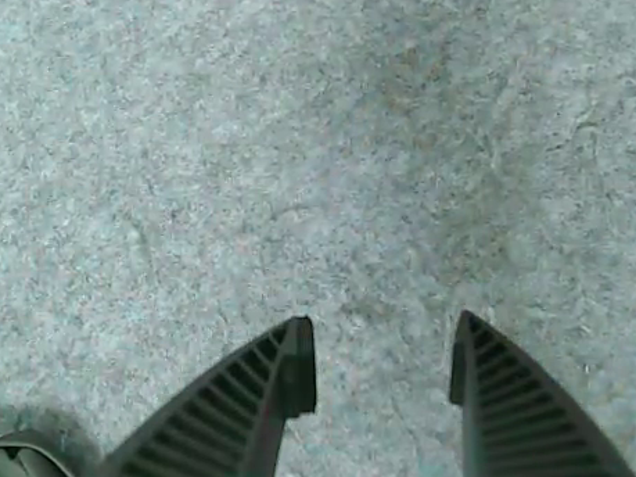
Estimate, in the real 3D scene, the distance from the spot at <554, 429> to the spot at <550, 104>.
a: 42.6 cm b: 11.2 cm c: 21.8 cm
c

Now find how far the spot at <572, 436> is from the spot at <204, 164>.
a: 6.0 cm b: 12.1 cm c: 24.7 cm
c

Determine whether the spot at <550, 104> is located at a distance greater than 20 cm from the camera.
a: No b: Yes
b

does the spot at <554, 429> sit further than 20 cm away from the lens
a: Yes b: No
b

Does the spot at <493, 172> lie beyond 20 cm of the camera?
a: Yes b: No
a

